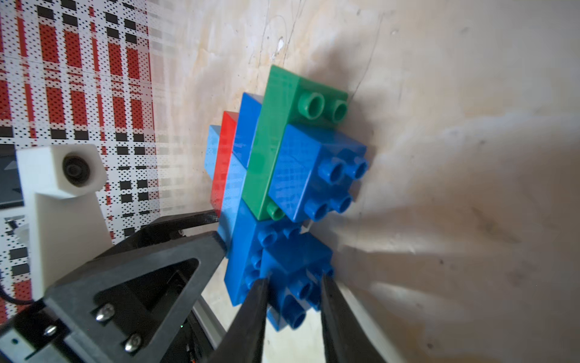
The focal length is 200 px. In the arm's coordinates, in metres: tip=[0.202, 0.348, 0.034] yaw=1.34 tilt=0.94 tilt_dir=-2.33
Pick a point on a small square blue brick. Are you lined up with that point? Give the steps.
Small square blue brick: pixel (293, 259)
Going straight down, the gripper lands at: (293, 294)
Gap right in the image ≈ 0.003 m
Gap up in the image ≈ 0.017 m
Image right, in the arm's axes = (cos(yaw), sin(yaw)) = (cos(1.34), sin(1.34)) = (0.229, 0.973)
Image up, in the arm's axes = (-sin(yaw), cos(yaw)) = (-0.973, 0.229)
Move = gap right × image right + gap up × image up = 0.003 × (0.229, 0.973) + 0.017 × (-0.973, 0.229) = (-0.016, 0.007) m
New position = tip + move = (0.202, 0.348) + (-0.016, 0.007) = (0.186, 0.355) m
Length of the move = √((-0.016)² + 0.007²) = 0.017 m
Lined up (within 0.02 m)? 0.017 < 0.02, so yes
